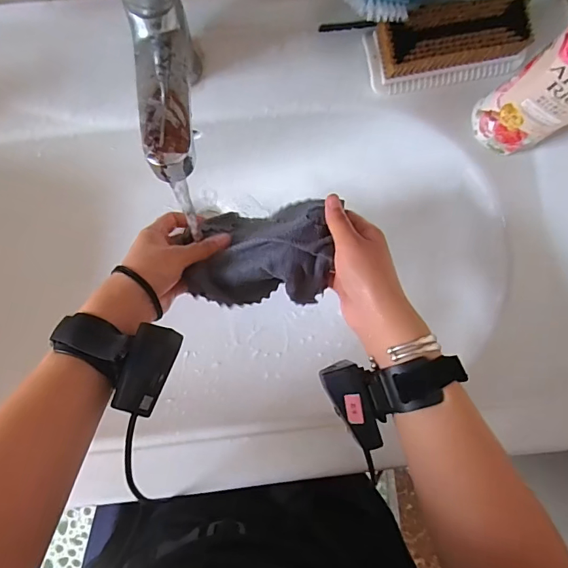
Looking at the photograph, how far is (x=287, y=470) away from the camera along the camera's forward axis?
16.02 inches

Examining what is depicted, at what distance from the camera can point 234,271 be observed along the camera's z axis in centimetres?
40.7

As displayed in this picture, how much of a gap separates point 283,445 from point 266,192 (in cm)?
31.1

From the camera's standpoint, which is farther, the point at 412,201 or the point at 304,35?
the point at 412,201

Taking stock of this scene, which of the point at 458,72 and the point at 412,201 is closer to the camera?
the point at 458,72

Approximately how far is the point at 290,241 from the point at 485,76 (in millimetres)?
267

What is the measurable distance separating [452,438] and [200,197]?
40.6cm

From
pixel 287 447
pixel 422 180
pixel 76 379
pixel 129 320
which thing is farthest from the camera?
pixel 422 180

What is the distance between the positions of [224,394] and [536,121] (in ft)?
1.27

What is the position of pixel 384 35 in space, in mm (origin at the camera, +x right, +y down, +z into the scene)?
(94, -233, 424)

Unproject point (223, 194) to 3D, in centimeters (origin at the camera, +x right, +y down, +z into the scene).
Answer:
(-7.9, -11.5, 57.2)

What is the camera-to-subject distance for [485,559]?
10.97 inches

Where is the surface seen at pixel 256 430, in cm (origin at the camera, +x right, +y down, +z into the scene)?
(-2.7, 14.0, 42.1)

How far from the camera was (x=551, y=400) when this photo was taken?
0.45m

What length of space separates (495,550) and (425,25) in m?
0.43

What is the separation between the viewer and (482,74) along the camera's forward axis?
453 mm

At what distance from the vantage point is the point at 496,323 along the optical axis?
46.2 centimetres

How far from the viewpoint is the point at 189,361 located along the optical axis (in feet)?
1.67

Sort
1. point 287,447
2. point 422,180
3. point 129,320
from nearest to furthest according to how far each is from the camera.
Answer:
1. point 129,320
2. point 287,447
3. point 422,180

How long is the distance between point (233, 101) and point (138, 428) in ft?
1.12

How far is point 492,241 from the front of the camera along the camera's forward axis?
1.550ft

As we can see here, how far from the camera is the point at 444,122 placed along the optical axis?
1.549 ft

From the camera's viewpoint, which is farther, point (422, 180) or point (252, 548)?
point (422, 180)
